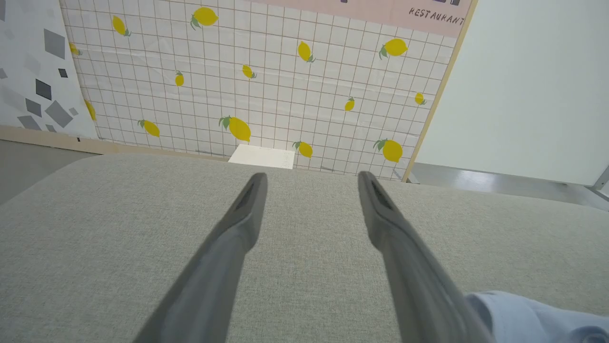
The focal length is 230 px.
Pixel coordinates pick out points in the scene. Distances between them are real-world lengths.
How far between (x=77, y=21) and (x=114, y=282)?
3.044 ft

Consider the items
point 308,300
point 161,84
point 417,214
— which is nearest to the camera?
point 308,300

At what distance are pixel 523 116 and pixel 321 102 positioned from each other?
0.928 m

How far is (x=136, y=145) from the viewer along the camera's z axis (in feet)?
3.019

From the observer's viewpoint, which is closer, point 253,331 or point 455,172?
point 253,331

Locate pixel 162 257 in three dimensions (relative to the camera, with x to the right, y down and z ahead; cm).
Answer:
(-13.2, 8.9, 21.3)

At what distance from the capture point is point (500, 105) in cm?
96.7

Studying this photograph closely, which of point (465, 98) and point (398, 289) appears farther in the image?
point (465, 98)

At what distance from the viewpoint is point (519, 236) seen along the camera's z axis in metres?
0.305

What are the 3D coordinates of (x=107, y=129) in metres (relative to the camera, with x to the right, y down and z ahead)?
(-0.774, -0.128, 0.890)

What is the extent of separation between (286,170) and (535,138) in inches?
50.75

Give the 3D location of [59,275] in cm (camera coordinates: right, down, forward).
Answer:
(-21.0, 9.8, 18.5)

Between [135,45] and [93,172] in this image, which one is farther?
[135,45]

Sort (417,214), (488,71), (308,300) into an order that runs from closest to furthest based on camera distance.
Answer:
(308,300), (417,214), (488,71)

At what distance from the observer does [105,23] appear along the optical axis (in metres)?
0.694

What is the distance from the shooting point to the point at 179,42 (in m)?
0.722

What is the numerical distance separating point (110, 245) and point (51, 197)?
139 millimetres

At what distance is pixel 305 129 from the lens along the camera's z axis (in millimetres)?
861

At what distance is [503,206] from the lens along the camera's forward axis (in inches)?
15.03

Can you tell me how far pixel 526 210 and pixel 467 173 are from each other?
882 millimetres

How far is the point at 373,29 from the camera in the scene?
2.282ft

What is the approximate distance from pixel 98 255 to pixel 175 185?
12.0 centimetres

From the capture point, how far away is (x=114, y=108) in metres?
0.843
